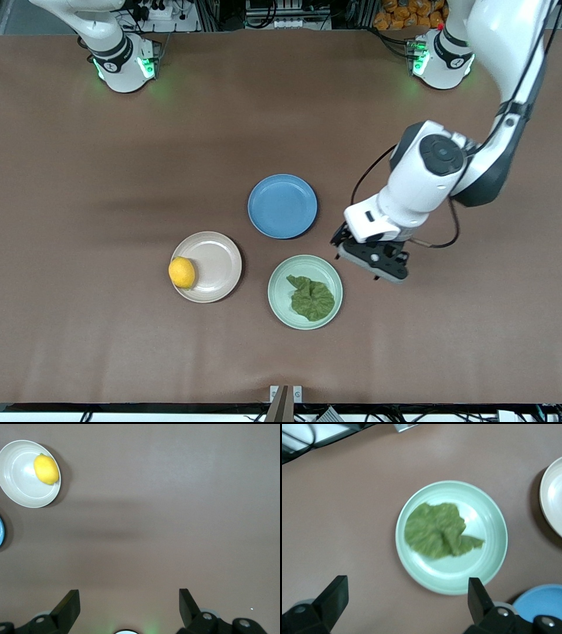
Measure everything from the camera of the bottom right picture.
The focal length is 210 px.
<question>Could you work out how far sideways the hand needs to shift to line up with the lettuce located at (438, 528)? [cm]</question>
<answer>Looks like 4.0cm to the right.</answer>
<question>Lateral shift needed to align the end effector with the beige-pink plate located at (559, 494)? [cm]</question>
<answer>Roughly 28.8cm to the right for the beige-pink plate located at (559, 494).</answer>
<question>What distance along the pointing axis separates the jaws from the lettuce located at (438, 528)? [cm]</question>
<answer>Roughly 20.0cm.</answer>
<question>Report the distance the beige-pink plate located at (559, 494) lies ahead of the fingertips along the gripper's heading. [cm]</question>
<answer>25.2cm in the pointing direction.</answer>
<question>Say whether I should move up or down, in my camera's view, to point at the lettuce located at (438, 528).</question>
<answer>Move up in the image.</answer>
